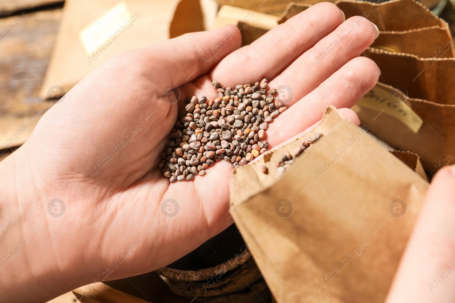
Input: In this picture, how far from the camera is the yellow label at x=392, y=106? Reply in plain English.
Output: In this image, the depth of the yellow label at x=392, y=106 is roughly 8.9 in.
